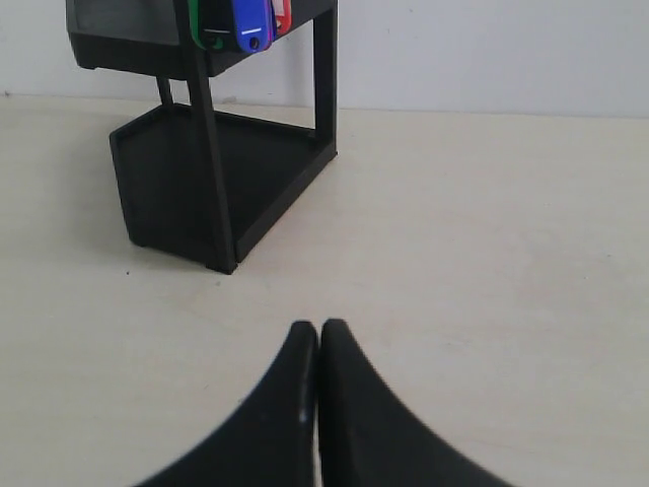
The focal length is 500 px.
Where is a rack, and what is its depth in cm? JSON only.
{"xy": [208, 178], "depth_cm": 35.7}
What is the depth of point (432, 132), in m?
0.61
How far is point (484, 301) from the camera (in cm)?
37.3
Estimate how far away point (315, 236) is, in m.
0.44
